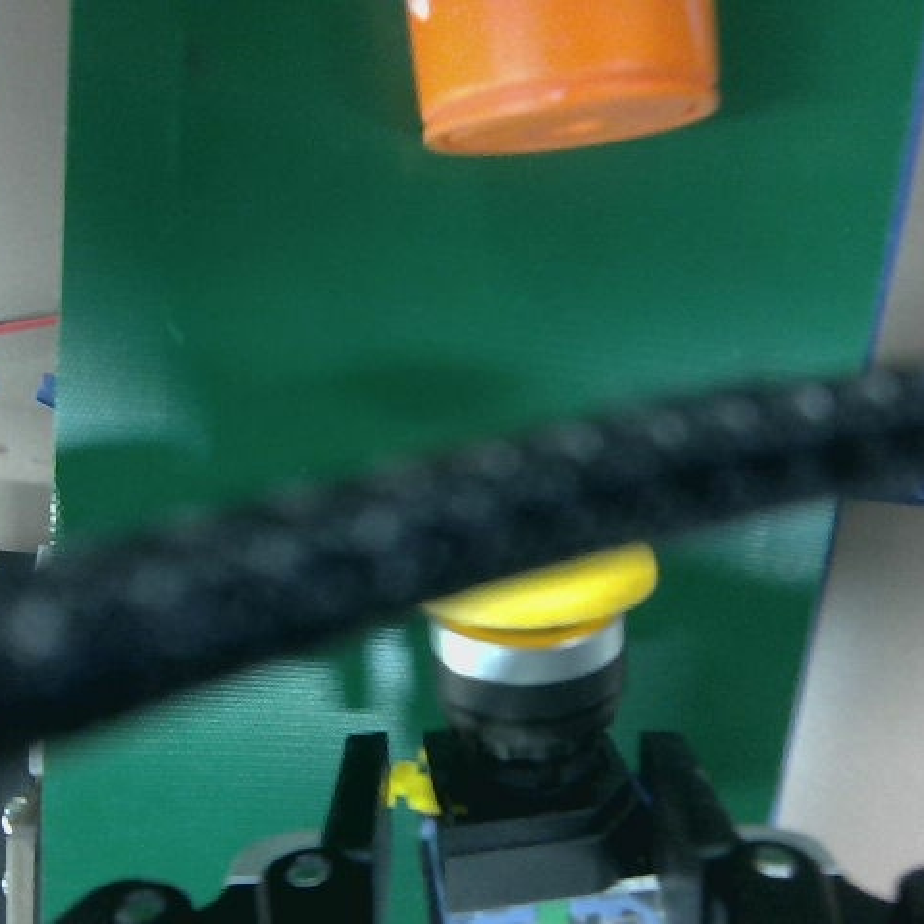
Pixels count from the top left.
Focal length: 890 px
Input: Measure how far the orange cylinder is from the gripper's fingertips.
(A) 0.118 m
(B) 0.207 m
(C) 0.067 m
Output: (A)
